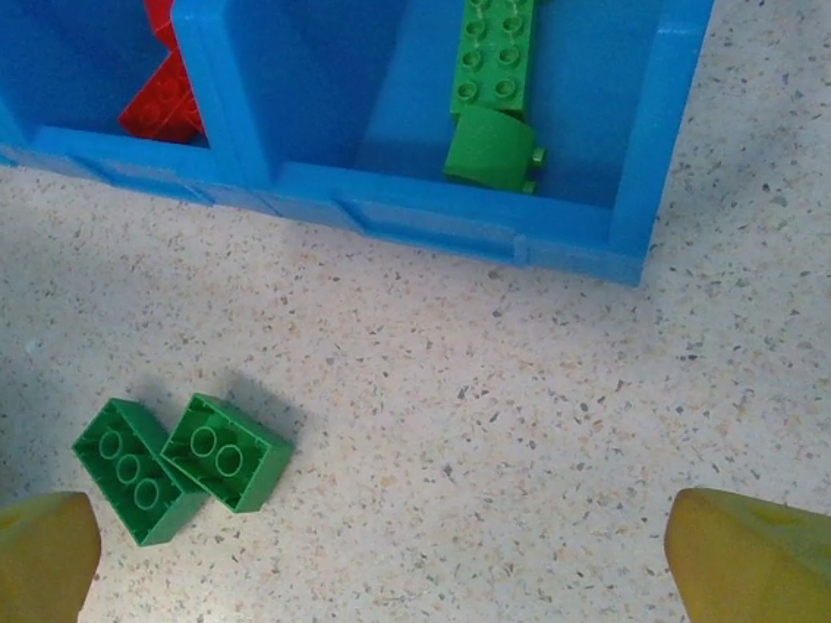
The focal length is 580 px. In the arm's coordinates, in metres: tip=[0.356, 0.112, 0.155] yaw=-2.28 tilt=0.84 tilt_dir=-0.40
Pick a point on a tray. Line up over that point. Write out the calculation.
Tray: pixel (487, 229)
Where the gripper would land: (498, 509)
Offset right in the picture ≈ 0.011 m
Offset up in the picture ≈ 0.092 m
Picture right, in the arm's axes = (cos(yaw), sin(yaw)) = (cos(-2.28), sin(-2.28)) = (-0.651, -0.759)
Picture up, in the arm's axes = (-sin(yaw), cos(yaw)) = (0.759, -0.651)
Move = offset right × picture right + offset up × picture up = 0.011 × (-0.651, -0.759) + 0.092 × (0.759, -0.651) = (0.063, -0.068) m
Goal = tip + move = (0.356, 0.112) + (0.063, -0.068) = (0.419, 0.044) m
Length of the move = √(0.063² + (-0.068)²) = 0.093 m
Lined up before the move (within 0.02 m)? 0.093 ≥ 0.02, so no
